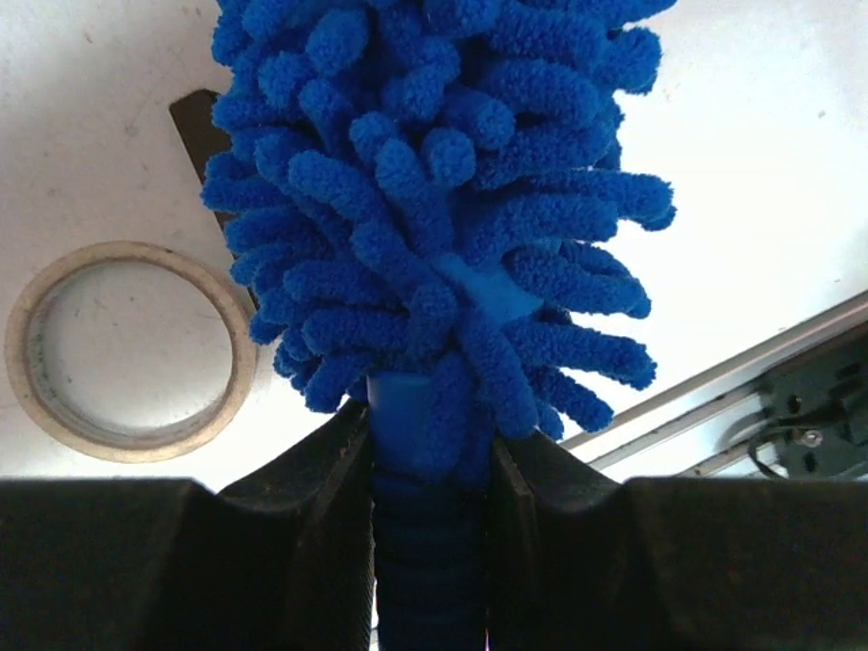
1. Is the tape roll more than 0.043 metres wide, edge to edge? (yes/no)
Yes.
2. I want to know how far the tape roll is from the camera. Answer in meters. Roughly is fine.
About 0.23 metres.
